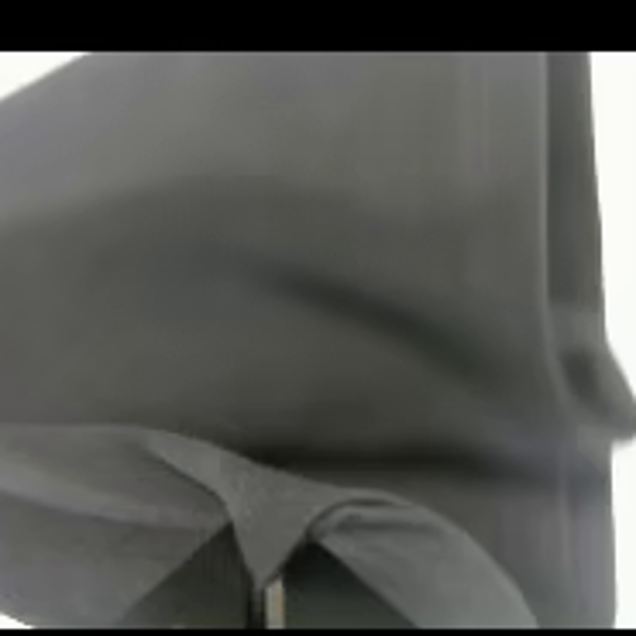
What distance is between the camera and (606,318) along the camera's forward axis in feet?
0.699

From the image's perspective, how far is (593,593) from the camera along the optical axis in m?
0.224

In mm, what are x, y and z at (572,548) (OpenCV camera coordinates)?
(71, 65, 223)

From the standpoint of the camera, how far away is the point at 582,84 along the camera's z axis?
20.7 centimetres

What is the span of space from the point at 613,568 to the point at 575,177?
10.7 centimetres

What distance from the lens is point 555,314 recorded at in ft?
0.708

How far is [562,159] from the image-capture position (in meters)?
0.211

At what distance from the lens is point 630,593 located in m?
0.221

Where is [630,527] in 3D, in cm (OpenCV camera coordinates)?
(8.5, 5.7, 21.9)

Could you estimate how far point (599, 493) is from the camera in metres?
0.220

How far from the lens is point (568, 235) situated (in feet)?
0.700

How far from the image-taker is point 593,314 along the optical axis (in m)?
0.214

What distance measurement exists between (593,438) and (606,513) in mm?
22

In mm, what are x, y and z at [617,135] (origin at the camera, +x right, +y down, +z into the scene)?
(73, -44, 206)

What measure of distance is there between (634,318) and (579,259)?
0.020m
